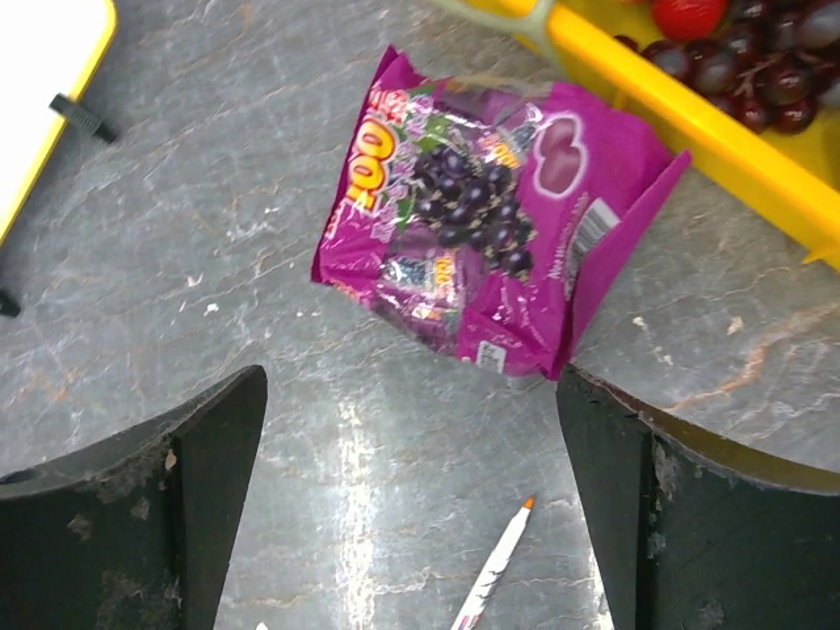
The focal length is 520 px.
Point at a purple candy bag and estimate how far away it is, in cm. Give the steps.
Pixel: (496, 202)
Edge pixels: (355, 137), (614, 276)
Apparent size = sqrt((614 - 355)**2 + (276 - 137)**2) = 294 px
True size ~ 14.8 cm
Depth = focal length * true size / apparent size = 520 * 14.8 / 294 = 26.2 cm
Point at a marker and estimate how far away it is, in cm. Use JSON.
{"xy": [496, 563], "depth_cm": 27.9}
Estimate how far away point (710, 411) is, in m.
0.267
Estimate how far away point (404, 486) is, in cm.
30.0
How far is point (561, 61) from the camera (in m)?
0.263
